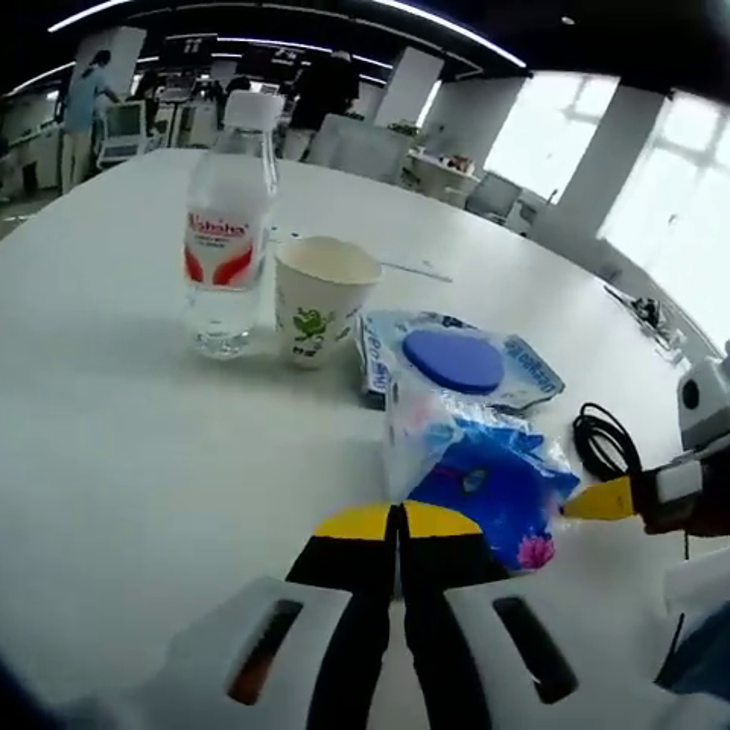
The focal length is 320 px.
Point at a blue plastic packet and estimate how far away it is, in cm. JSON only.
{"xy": [485, 487], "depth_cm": 15.6}
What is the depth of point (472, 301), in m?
0.43
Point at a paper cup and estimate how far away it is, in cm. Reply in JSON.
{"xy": [320, 297], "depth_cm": 18.8}
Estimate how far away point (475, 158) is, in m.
3.89
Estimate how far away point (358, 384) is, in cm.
24.4
